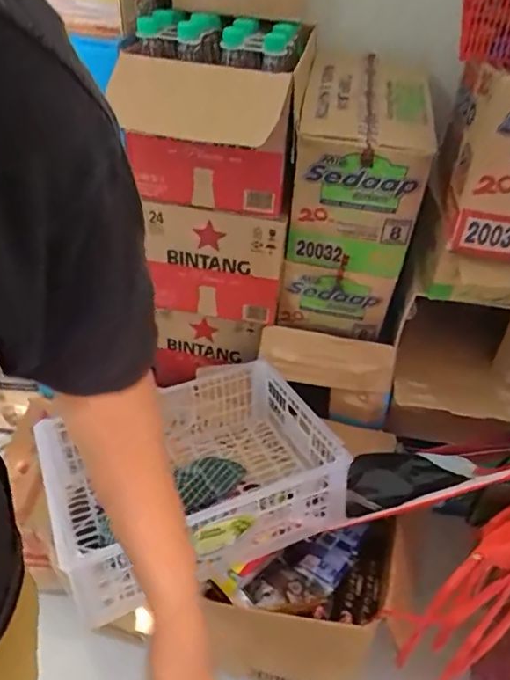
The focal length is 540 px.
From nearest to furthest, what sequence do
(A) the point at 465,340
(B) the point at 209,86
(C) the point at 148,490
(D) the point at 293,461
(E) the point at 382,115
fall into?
(C) the point at 148,490, (B) the point at 209,86, (E) the point at 382,115, (D) the point at 293,461, (A) the point at 465,340

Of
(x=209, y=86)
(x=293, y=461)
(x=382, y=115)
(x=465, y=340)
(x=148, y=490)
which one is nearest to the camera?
(x=148, y=490)

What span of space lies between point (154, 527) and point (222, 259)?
25.85 inches

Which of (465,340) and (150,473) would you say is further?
(465,340)

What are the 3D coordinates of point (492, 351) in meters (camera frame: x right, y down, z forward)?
(0.472, 0.023, 1.080)

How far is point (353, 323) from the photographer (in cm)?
104.3

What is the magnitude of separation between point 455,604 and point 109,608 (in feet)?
1.516

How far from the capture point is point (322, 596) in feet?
3.001

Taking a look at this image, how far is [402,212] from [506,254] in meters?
0.174

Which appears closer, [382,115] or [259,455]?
[382,115]

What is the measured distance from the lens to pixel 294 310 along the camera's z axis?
3.448 feet

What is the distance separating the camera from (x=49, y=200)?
0.649 ft

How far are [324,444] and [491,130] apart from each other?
522 millimetres

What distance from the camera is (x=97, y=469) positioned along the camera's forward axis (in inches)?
15.74

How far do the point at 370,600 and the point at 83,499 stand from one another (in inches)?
20.74

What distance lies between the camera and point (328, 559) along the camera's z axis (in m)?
0.969

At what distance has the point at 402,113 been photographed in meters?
0.953

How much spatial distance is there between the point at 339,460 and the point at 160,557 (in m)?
0.518

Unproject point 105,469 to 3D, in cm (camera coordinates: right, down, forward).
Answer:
(-11.0, 9.5, 39.7)

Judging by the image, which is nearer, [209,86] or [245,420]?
[209,86]

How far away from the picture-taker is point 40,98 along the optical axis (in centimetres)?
18.3

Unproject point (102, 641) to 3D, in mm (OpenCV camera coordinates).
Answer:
(-336, 664, 1189)

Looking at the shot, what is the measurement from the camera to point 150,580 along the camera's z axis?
37.1 centimetres
